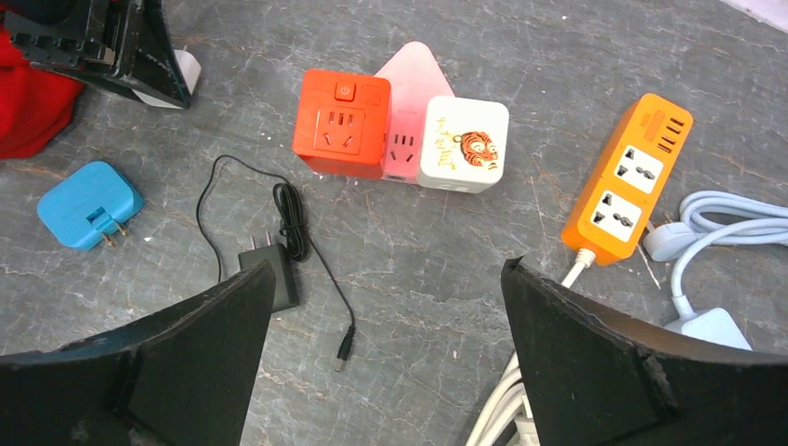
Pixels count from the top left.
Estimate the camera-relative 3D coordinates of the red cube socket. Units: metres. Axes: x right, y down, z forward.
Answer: -0.030, -0.082, 0.263
